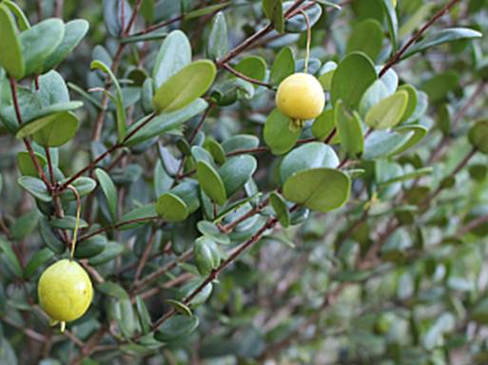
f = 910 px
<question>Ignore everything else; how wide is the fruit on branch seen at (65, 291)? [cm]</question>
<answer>1.9</answer>
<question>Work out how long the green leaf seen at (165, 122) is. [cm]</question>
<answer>3.3</answer>
